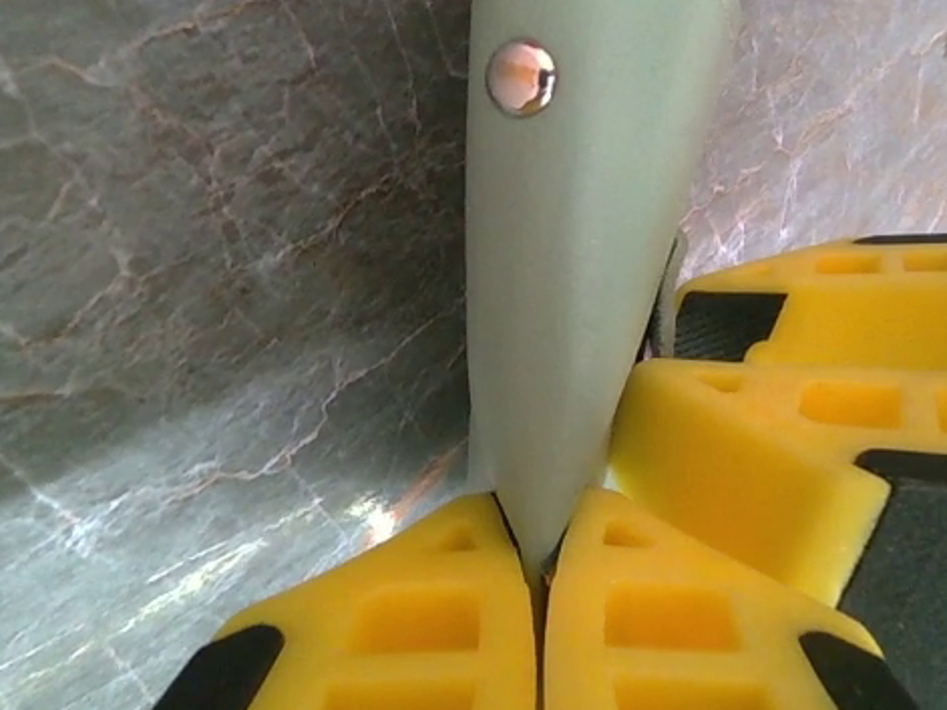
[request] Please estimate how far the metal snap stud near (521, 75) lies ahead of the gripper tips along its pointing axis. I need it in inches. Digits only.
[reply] 0.3
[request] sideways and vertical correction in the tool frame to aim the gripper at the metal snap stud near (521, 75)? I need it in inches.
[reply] left 0.1 / up 2.1
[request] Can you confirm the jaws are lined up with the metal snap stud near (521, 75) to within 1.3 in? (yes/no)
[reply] no
